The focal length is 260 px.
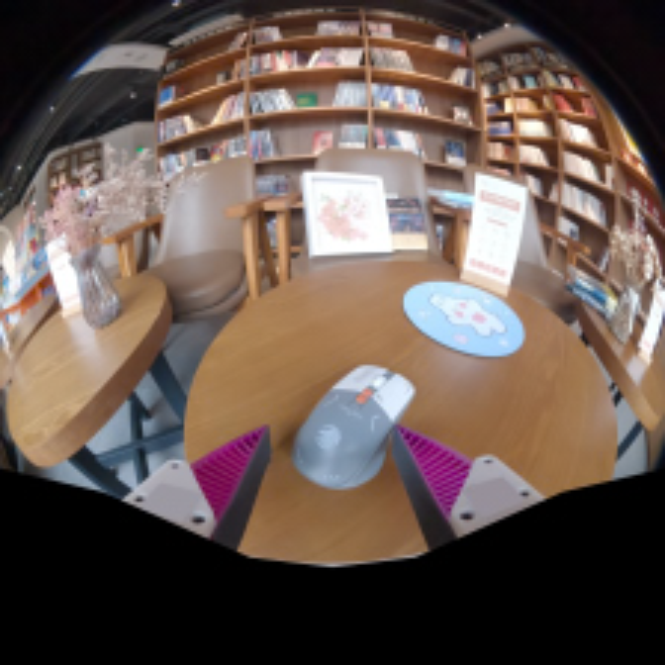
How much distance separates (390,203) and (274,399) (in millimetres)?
868

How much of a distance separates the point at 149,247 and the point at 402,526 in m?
1.462

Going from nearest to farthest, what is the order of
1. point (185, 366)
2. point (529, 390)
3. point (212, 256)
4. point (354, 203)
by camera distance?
point (529, 390) < point (354, 203) < point (212, 256) < point (185, 366)

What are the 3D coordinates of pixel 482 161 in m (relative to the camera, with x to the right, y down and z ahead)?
(1.135, -1.286, 1.389)

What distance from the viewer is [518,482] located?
6.9cm

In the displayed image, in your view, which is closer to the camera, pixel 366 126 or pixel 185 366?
pixel 185 366

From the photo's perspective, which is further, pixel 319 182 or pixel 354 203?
pixel 354 203

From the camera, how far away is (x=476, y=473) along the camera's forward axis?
0.280 feet

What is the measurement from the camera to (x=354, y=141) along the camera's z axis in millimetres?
1431

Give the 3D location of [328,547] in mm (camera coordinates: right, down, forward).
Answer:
(-3, 146, 129)

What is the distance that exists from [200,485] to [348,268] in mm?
456

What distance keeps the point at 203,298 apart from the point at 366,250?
527 millimetres

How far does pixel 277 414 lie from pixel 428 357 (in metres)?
0.178

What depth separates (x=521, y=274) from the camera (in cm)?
77.7

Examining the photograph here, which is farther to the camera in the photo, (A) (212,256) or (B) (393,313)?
(A) (212,256)

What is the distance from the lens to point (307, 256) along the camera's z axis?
801 mm

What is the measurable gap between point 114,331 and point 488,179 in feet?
2.307

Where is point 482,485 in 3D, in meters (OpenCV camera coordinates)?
(0.059, 0.061, 0.076)

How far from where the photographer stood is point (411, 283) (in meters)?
0.441

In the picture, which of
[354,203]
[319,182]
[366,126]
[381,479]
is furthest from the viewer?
[366,126]

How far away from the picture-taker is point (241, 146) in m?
1.444

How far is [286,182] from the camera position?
1632 millimetres

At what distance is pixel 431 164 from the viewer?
1.561 metres
